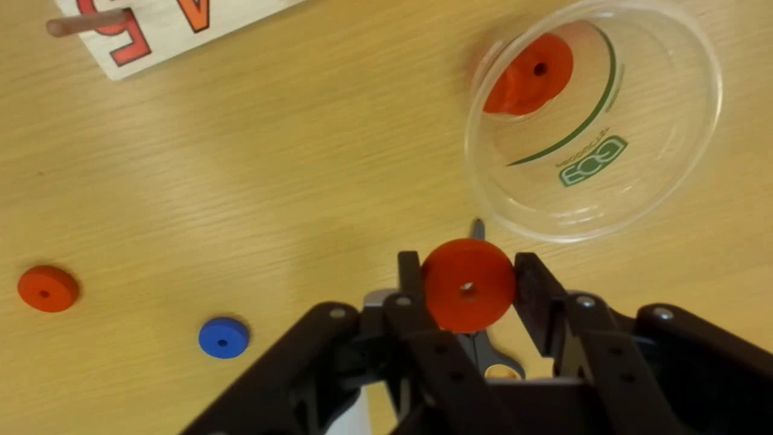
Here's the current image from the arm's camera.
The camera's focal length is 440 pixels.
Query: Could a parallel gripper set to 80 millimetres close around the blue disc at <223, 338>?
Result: Yes
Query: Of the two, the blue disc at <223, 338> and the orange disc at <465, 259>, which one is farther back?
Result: The blue disc
